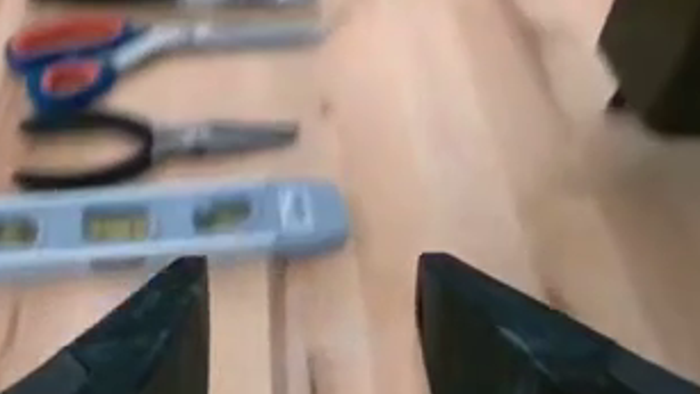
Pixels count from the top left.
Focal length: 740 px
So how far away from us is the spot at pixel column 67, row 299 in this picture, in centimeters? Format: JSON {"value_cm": 33.6}
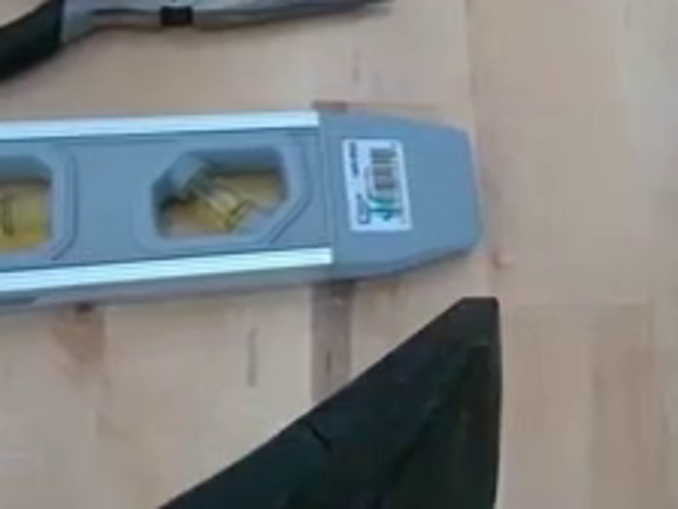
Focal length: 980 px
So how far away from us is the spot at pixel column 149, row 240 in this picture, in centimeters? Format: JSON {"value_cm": 23.4}
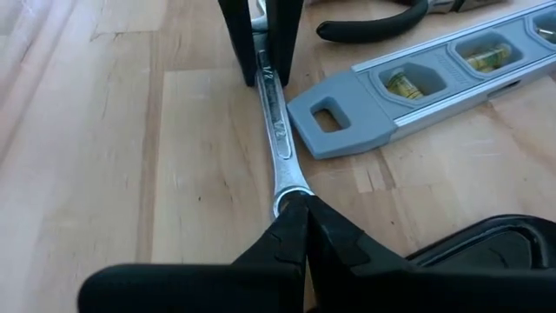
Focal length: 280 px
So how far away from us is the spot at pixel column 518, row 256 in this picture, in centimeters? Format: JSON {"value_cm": 9.8}
